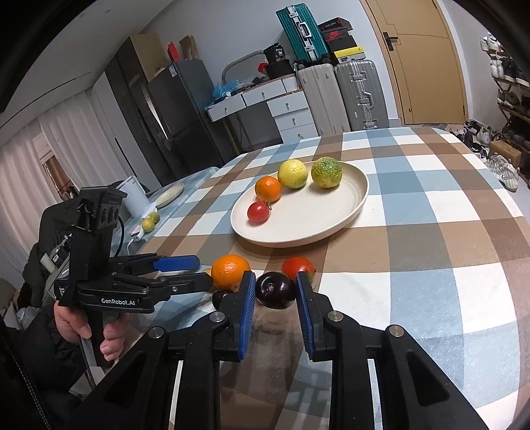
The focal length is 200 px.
Getting the cloth at 433,257 to the lemon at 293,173 means moving it which way on screen, right or left? left
Would a person carrying the big orange at 229,268 over to the cloth at 433,257 have to move it toward the right or the left side of the photo? right
Is the lemon more than 2.3 cm wide? yep
Taking the lemon as the reference, is the big orange at 229,268 closer or farther from the camera's point of view? closer
Given the lemon, is the cloth at 433,257 down or up from it in the picture? down
Depth from the camera, the cloth at 433,257 as reference: is the lemon farther or closer? farther
